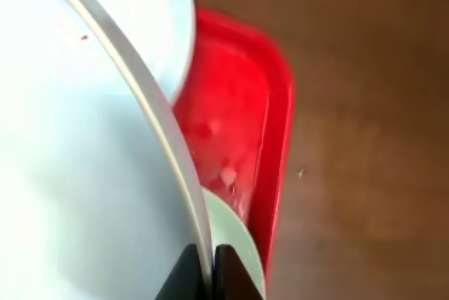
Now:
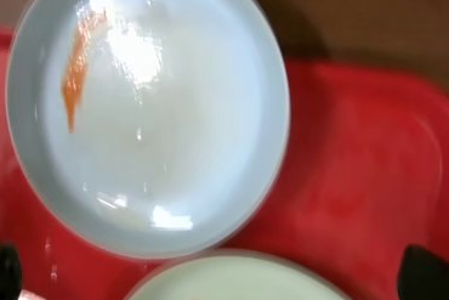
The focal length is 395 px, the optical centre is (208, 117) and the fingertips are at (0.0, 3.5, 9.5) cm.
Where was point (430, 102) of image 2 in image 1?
[267, 50]
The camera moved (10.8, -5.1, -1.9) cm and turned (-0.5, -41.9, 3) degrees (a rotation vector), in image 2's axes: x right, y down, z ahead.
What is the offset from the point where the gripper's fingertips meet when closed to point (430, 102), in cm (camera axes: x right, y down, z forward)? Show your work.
Match in image 1: (267, 50)
Lens distortion: small
With the camera's turn undone = (267, 50) rotated by (0.5, 41.9, -3) degrees = (678, -7)
Disparity in x = 678 - 430 = 248 px
Pixels from centre = 678 - 208 = 470 px
Depth = (focal length * move right - pixels from centre * move ahead) / disparity = (395 * 10.8 - 470 * (-1.9)) / 248 = (4266 - (-893)) / 248 = 5159 / 248 = 20.8 cm
Right of the camera = (x - centre x) * depth / focal length = (430 - 208) * 20.8 / 395 = 11.7 cm
Down from the camera = (y - centre y) * depth / focal length = (102 - 117) * 20.8 / 395 = -0.8 cm
From the fingertips = (right, down, depth) - fingertips = (11.7, -0.8, 20.8) - (0.0, 3.5, 9.5) = (11.7, -4.3, 11.3) cm
Is that point where the fingertips would close? no
